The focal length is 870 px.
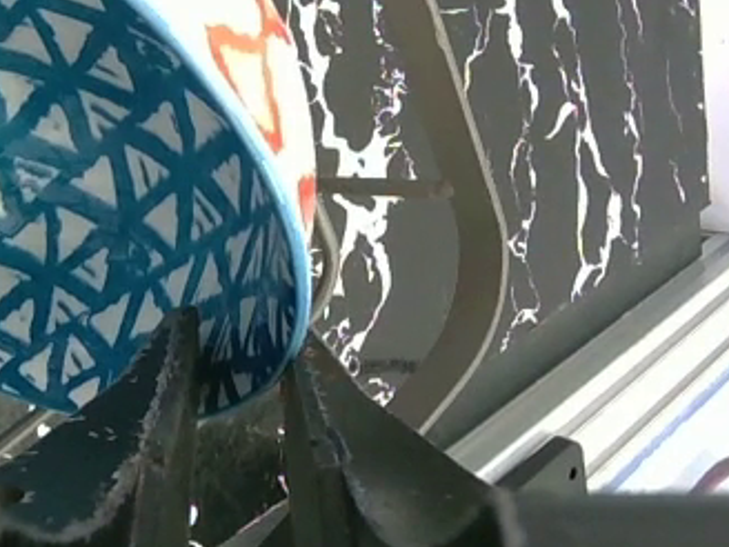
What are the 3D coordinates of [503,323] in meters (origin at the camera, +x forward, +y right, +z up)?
(0.367, 0.055, -0.020)

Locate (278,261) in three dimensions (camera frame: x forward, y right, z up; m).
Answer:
(0.130, -0.013, 0.002)

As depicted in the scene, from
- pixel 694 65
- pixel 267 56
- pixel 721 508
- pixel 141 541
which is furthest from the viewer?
pixel 694 65

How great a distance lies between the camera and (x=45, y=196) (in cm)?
16.4

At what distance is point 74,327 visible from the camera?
0.166 m

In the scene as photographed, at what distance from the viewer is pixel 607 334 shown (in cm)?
45.0

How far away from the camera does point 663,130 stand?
439mm

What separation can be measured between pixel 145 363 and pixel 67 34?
6.6cm

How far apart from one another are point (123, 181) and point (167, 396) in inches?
2.48

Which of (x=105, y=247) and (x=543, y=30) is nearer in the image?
(x=105, y=247)

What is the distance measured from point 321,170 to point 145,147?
0.134m

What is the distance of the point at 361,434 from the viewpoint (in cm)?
9.7

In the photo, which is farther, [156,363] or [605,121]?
[605,121]

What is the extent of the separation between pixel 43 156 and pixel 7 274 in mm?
25

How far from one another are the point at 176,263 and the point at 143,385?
5.2 cm

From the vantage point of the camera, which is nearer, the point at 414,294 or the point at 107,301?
the point at 107,301

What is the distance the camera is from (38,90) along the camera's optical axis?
0.156m

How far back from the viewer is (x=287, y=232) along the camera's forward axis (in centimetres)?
11.7

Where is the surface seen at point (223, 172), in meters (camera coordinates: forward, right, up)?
(0.146, -0.024, 0.017)

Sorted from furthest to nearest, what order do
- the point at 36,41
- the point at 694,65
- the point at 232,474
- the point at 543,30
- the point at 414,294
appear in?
1. the point at 694,65
2. the point at 543,30
3. the point at 414,294
4. the point at 232,474
5. the point at 36,41

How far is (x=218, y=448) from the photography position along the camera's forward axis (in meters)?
0.269

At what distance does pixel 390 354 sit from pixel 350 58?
10.6 centimetres

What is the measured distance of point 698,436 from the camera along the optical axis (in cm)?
51.0
